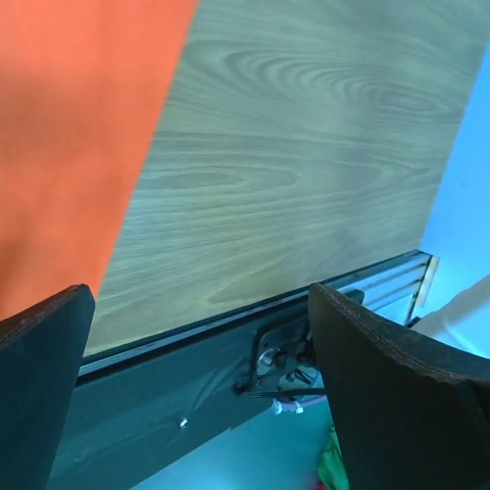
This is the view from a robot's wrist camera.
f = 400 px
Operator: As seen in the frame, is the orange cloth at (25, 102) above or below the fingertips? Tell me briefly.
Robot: In the frame, the orange cloth at (25, 102) is above the fingertips.
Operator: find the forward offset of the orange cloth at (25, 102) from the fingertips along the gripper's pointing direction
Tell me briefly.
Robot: 8.5 centimeters or so.
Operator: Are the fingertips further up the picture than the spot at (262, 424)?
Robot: Yes.
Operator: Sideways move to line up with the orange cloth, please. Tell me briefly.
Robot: Just about 8.0 centimeters to the left.
